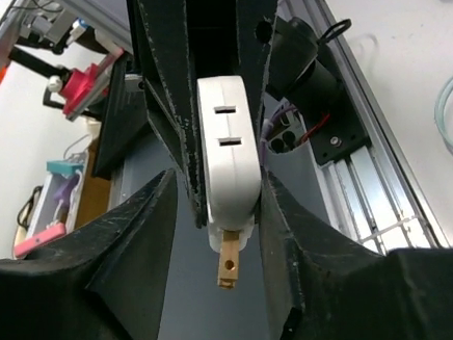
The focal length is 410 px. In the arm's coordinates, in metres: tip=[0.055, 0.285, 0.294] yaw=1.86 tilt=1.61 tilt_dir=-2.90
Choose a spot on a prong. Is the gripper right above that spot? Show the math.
Prong: at (228, 267)
Where the gripper would land: (215, 178)
Error right in the picture ≈ -0.012 m (as if seen from straight overhead; perspective puts the point's pixel right of the landing spot)
Error up in the picture ≈ -0.023 m
Picture right, in the arm's axes = (cos(yaw), sin(yaw)) = (cos(1.86), sin(1.86)) = (-0.285, 0.958)
Picture up, in the arm's axes = (-sin(yaw), cos(yaw)) = (-0.958, -0.285)
Move = error right × picture right + error up × picture up = -0.012 × (-0.285, 0.958) + (-0.023) × (-0.958, -0.285) = (0.025, -0.005) m
Goal = tip + move = (0.055, 0.285) + (0.025, -0.005) = (0.080, 0.280) m
Length of the move = √(0.025² + (-0.005)²) = 0.025 m
Lined up (within 0.02 m)? 0.025 ≥ 0.02, so no
